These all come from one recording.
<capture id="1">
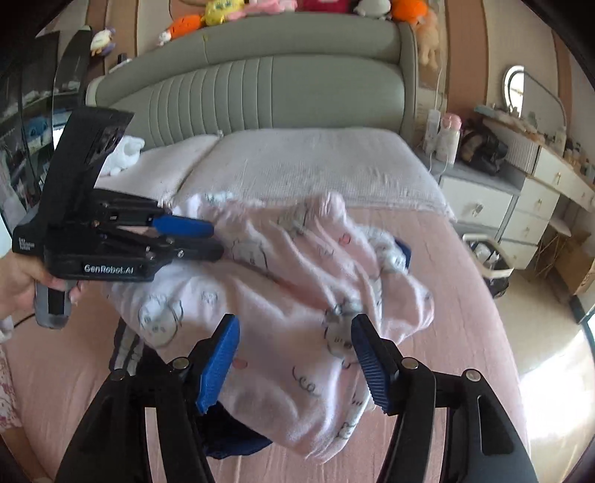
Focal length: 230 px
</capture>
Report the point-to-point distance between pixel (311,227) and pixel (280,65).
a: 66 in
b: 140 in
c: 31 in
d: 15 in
c: 31 in
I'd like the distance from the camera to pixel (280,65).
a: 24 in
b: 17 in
a: 24 in
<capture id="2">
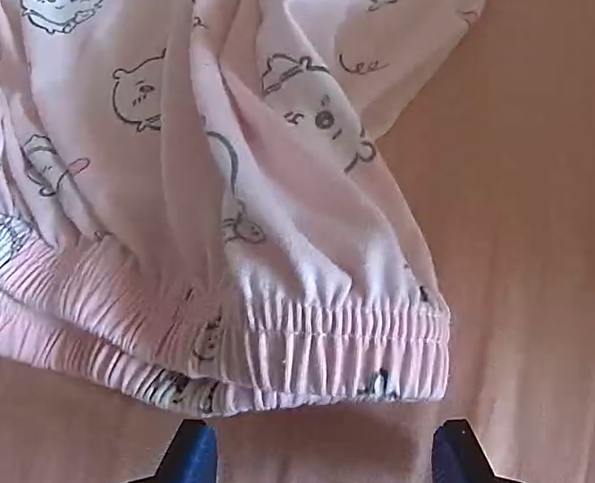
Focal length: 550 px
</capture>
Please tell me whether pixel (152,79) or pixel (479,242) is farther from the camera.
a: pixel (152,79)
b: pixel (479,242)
a: pixel (152,79)
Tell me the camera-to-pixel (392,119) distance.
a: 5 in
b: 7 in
b: 7 in
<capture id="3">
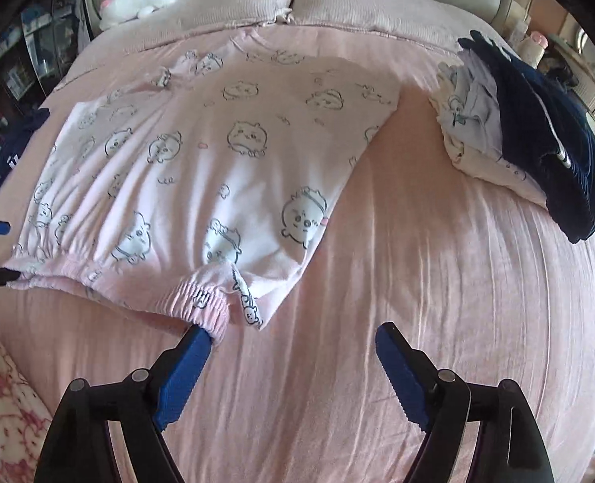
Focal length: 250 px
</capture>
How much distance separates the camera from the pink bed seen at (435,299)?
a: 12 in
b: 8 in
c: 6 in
c: 6 in
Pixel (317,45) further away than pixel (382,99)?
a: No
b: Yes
b: Yes
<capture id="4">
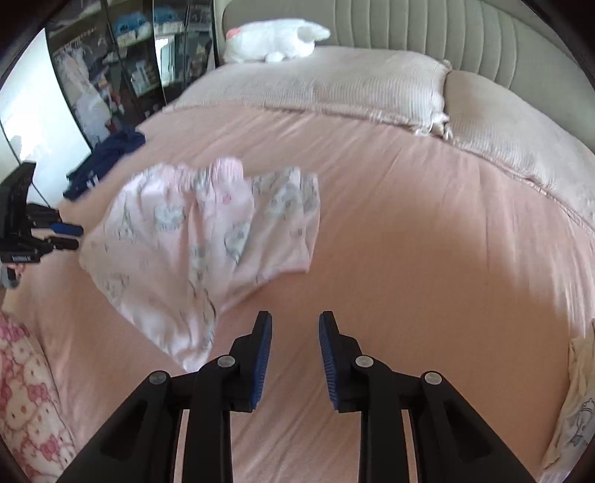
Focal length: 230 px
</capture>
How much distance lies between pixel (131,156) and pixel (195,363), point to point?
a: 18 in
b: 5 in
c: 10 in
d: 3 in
a: 18 in
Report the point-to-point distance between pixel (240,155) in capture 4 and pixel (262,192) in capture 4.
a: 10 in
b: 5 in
b: 5 in
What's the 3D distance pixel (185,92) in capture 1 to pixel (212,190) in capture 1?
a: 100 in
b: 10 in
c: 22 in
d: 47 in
c: 22 in
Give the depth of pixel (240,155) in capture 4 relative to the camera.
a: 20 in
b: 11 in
b: 11 in
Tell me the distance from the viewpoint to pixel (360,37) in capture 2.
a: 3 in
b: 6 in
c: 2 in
b: 6 in
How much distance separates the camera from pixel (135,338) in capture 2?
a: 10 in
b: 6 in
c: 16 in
b: 6 in
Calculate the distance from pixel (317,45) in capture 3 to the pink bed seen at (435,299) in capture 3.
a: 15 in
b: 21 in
a: 15 in
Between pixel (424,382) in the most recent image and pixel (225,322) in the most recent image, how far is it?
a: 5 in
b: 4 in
a: 5 in
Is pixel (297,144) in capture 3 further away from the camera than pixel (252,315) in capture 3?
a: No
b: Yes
b: Yes
